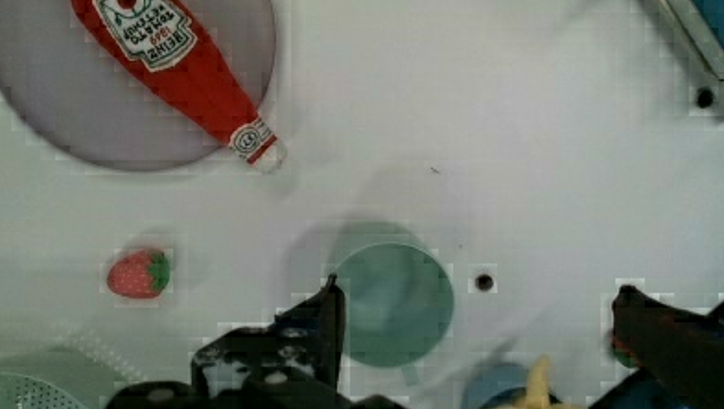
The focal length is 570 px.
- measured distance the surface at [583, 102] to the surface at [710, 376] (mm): 422
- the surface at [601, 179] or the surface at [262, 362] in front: surface at [262, 362]
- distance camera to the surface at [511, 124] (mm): 512
